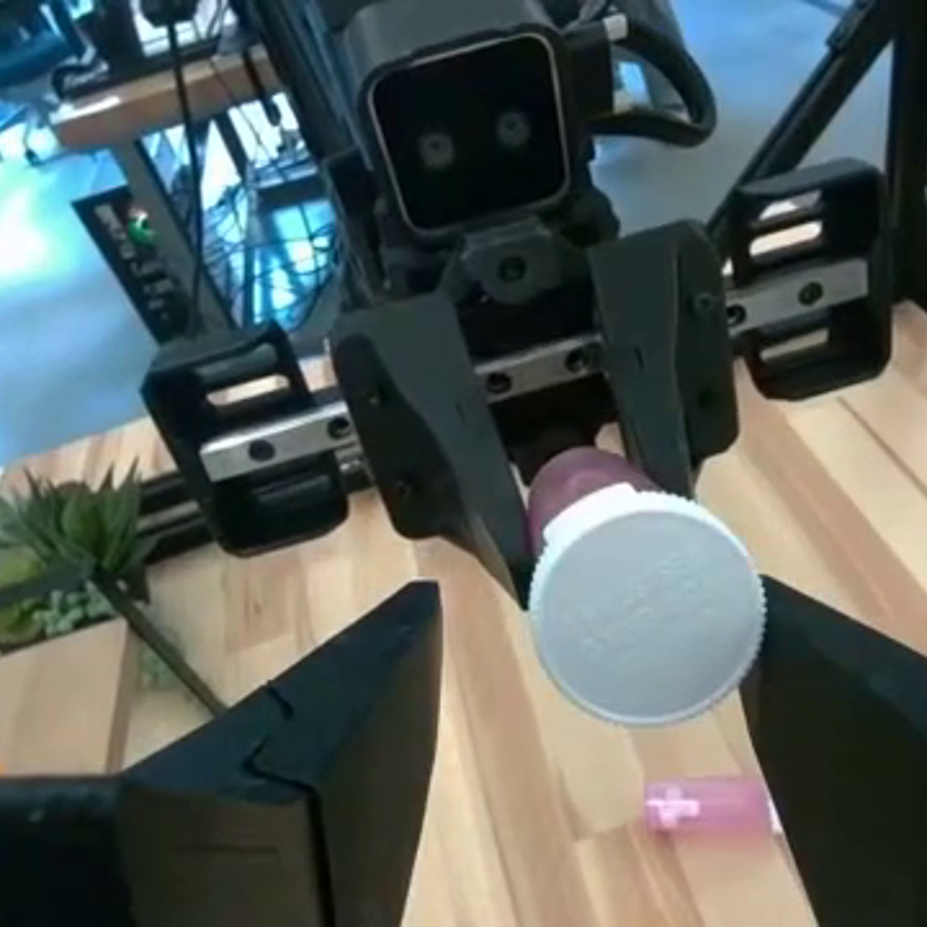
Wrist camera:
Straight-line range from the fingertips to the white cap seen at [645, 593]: 21 mm.
